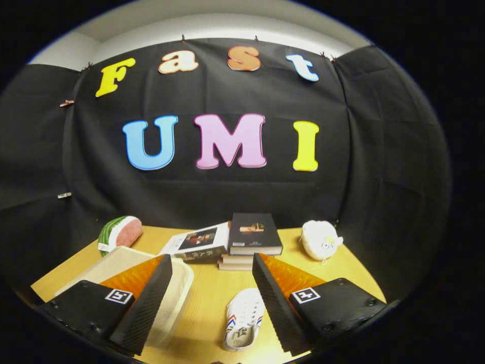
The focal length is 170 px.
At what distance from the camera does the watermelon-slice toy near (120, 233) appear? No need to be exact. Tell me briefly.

It's 501 mm away.

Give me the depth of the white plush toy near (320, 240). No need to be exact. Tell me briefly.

Maybe 528 mm.

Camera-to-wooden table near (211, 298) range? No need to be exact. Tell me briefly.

Close to 356 mm.

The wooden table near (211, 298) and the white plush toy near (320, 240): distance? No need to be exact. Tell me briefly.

My estimate is 433 mm.

